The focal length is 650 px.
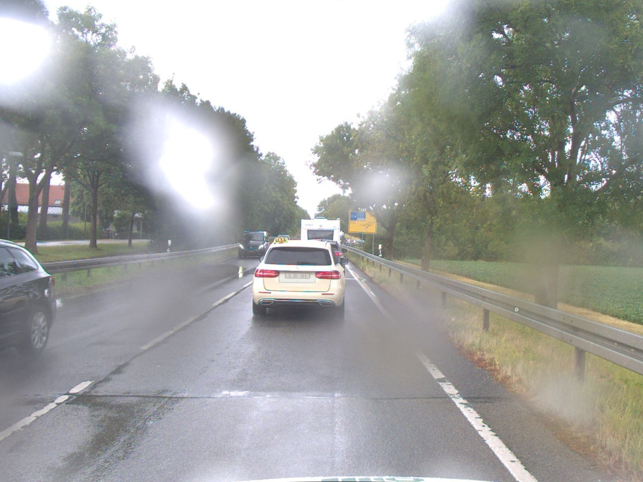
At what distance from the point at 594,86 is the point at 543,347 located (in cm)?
509

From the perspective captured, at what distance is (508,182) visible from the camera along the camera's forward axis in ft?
55.2

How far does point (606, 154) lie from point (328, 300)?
587 cm

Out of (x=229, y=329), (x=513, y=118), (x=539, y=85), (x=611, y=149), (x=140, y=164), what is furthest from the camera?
(x=140, y=164)

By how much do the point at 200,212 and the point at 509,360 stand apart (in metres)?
39.6

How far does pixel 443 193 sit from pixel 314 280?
26.8m

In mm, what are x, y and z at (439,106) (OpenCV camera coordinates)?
(2502, -2714, 13676)

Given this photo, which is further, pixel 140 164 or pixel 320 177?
pixel 320 177

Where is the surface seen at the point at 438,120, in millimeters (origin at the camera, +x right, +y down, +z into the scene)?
(2738, -2701, 15157)

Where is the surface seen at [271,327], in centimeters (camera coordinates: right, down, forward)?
(-89, 145, 1145)

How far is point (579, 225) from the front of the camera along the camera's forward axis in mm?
12883

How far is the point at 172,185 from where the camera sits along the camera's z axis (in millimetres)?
44864

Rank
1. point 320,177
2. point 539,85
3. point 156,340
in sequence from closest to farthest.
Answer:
point 156,340
point 539,85
point 320,177

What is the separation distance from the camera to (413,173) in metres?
33.2

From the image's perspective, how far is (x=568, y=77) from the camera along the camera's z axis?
12159mm

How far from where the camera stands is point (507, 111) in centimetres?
1488

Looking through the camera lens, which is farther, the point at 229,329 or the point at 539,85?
the point at 539,85

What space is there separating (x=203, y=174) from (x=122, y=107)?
10129 mm

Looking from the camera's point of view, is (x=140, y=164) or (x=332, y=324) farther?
(x=140, y=164)

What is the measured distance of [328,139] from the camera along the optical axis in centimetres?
5436

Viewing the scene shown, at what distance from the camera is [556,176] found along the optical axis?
14125mm

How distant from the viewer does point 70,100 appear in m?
34.0

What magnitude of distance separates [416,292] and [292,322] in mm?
6919
